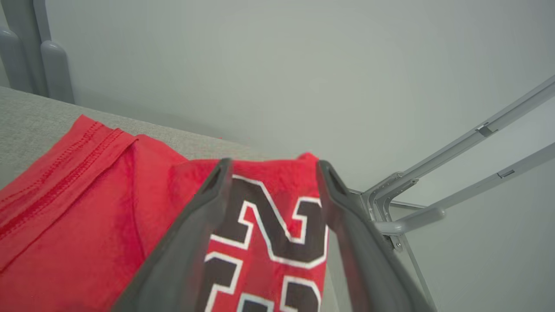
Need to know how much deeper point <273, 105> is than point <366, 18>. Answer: 0.132 m
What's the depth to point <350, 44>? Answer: 0.402 m
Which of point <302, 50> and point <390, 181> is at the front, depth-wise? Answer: point <302, 50>
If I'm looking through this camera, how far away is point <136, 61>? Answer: 0.395 m
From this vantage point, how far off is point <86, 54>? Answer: 0.376 m
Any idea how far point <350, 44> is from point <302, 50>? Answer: 0.092 m
